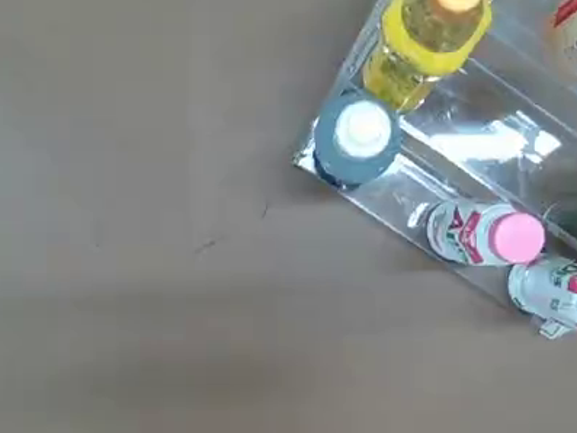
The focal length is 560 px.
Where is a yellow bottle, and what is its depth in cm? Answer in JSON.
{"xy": [436, 18], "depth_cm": 32.1}
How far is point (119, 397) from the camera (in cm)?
66.3
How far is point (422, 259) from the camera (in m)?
0.635
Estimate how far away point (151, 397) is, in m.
0.663
